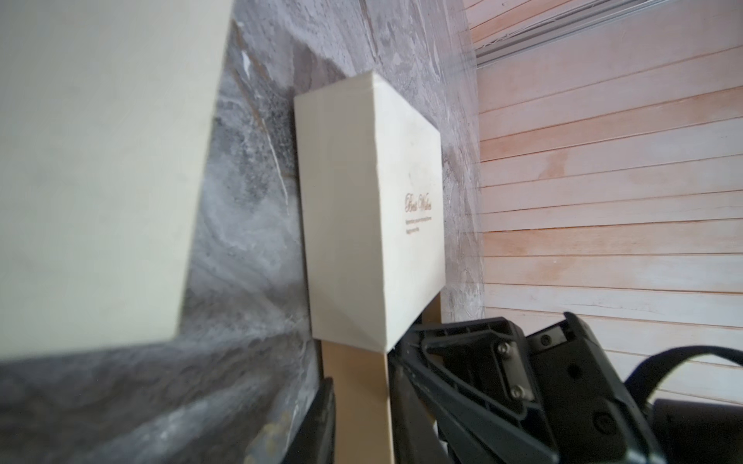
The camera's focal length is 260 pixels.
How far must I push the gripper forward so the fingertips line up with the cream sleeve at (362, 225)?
2.3 cm

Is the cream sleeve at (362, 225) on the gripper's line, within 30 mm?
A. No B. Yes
A.

